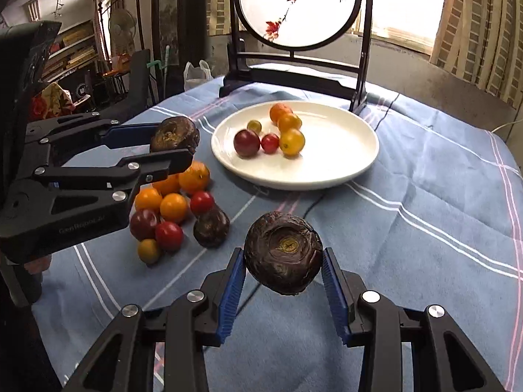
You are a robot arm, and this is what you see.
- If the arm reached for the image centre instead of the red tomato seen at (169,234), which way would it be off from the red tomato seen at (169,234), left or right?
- right
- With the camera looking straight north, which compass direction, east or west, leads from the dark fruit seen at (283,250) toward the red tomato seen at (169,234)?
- west
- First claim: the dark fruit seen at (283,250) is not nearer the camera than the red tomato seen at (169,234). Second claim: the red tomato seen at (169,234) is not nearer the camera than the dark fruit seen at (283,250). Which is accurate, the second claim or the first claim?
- the second claim
